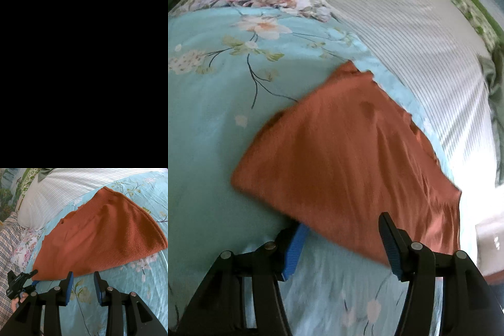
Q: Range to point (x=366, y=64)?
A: I'd estimate 29.8 centimetres.
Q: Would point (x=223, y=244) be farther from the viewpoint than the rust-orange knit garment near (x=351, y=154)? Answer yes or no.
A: No.
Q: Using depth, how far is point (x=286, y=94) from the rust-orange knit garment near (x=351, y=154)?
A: Close to 9.3 centimetres.
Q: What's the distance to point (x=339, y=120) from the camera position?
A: Somewhere near 16.5 centimetres.
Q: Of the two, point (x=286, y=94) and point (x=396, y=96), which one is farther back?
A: Farther: point (x=396, y=96)
